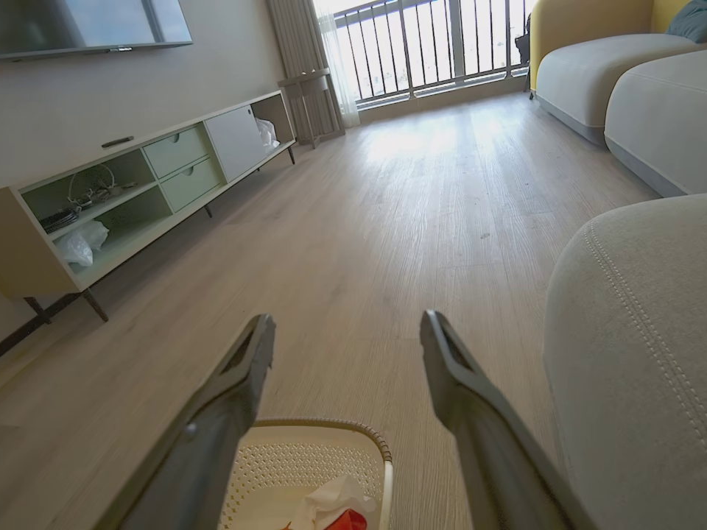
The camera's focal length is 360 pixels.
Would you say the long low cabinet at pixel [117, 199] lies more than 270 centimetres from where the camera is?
No
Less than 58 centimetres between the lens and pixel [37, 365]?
No
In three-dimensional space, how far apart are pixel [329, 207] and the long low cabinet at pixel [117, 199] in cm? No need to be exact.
84
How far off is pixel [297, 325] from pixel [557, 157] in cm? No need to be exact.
130
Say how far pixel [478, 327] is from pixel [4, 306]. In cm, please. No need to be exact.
154
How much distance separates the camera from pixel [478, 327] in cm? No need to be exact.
81
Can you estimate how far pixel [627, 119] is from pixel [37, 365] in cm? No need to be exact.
201
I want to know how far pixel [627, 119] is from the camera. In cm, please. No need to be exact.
114
